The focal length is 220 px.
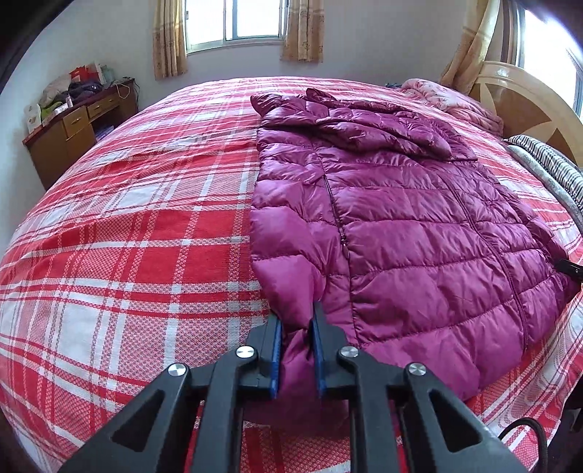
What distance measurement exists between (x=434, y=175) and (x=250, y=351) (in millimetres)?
254

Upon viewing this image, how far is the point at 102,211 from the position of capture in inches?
6.64

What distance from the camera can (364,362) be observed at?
2.76 inches

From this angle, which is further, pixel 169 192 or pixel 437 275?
pixel 169 192

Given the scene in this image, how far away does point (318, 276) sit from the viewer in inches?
4.79

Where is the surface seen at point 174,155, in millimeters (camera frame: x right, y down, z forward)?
(-162, -131, 254)

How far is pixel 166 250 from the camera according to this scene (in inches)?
5.62

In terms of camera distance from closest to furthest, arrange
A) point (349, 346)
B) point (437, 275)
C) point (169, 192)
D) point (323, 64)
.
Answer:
point (349, 346), point (437, 275), point (169, 192), point (323, 64)

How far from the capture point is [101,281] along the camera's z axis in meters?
0.118

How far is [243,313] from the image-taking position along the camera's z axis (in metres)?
0.120

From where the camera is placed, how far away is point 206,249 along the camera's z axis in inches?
5.78

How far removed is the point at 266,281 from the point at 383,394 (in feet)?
0.246

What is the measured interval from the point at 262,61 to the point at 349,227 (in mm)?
2081

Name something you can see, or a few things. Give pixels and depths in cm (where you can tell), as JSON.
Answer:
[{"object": "red-and-white plaid bedspread", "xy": [127, 254], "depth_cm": 13.6}, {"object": "wooden desk", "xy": [73, 127]}, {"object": "headboard", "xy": [528, 106]}, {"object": "sleeve", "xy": [383, 131], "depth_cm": 23.5}, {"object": "window", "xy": [251, 18]}]

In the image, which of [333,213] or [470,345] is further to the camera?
[333,213]

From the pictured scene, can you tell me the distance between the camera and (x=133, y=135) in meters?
0.340

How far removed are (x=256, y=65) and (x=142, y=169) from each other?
1.936 m

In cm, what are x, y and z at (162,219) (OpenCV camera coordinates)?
(-10.8, -2.6, 16.2)
